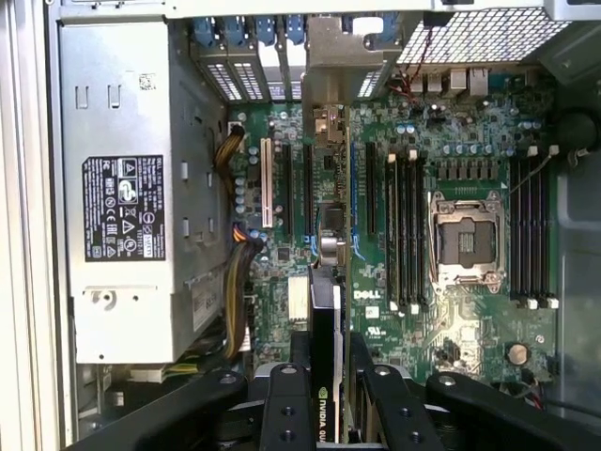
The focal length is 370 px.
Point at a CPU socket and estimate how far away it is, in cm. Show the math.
Position in the image: (466, 227)
Endpoints: (467, 200), (467, 284)
Apparent size = 284 - 200 = 84 px
Actual size: about 8.3 cm
Distance from the camera = focal length * actual size / apparent size = 370 * 8.3 / 84 = 36.6 cm
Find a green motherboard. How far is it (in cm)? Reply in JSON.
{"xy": [460, 135], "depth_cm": 36.4}
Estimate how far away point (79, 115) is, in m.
0.224
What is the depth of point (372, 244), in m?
0.369
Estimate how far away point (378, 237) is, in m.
0.369
